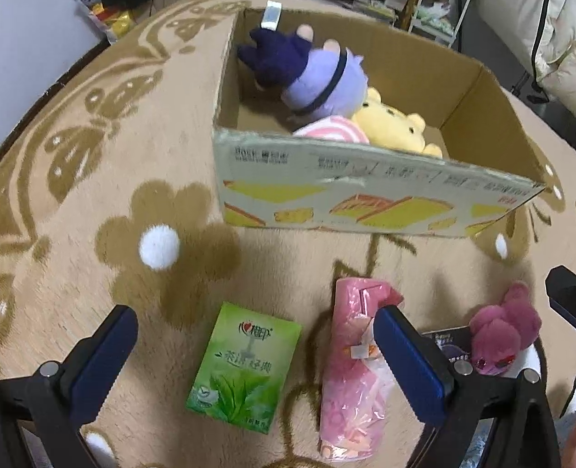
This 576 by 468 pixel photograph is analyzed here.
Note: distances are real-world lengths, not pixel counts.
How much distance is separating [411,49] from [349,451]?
1.060 ft

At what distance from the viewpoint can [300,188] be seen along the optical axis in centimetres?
16.2

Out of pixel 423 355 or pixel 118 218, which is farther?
pixel 118 218

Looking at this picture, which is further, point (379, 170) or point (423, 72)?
point (423, 72)

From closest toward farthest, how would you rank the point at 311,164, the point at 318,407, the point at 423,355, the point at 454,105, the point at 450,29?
1. the point at 423,355
2. the point at 311,164
3. the point at 318,407
4. the point at 454,105
5. the point at 450,29

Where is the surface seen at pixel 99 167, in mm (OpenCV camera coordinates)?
(-178, -64, 222)

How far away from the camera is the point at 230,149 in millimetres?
126

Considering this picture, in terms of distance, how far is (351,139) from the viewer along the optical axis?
196 mm

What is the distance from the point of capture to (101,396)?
62mm

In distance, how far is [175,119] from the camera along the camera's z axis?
0.25 m

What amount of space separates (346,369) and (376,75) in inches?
9.88

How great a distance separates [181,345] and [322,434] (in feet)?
0.38

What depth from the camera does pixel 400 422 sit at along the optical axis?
0.18 metres

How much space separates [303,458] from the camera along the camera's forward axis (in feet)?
0.52

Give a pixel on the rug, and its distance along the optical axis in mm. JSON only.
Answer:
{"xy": [76, 211], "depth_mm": 199}

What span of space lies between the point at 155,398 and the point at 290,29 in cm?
30.0

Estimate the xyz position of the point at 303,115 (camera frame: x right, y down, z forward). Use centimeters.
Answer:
(1.4, -9.4, 21.2)

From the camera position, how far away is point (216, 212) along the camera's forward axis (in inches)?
8.66
